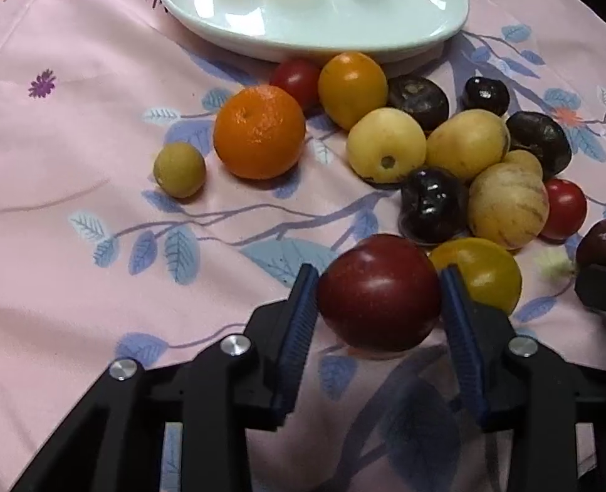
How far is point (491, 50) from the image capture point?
26.4cm

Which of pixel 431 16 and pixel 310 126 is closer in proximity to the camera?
pixel 310 126

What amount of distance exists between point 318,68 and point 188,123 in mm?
80

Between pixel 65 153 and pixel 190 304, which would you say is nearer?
pixel 190 304

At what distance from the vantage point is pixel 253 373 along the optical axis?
0.272 ft

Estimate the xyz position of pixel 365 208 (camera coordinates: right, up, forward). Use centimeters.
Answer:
(2.9, 1.8, 18.1)

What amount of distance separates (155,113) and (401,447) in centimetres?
20.3

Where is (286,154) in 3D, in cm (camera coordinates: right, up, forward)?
(-0.8, 4.1, 17.1)

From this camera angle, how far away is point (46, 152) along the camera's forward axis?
18.7cm

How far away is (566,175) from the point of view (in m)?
0.201

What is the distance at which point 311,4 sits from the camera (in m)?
0.265

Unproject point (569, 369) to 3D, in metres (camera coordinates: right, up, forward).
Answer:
(0.053, -0.029, 0.064)

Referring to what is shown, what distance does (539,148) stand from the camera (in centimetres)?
17.5

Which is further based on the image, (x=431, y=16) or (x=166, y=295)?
(x=431, y=16)

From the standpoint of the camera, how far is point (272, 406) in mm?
75

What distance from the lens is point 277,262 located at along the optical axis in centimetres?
16.6

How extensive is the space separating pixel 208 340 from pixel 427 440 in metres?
0.087

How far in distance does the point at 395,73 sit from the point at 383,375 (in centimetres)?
19.8

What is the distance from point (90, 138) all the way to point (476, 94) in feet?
0.781

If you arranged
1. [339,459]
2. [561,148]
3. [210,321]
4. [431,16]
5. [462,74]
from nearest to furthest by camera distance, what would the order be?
[339,459] → [210,321] → [561,148] → [462,74] → [431,16]

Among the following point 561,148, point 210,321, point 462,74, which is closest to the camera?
point 210,321

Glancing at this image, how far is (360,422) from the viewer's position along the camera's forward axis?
4.61 inches

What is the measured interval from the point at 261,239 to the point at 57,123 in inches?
6.15
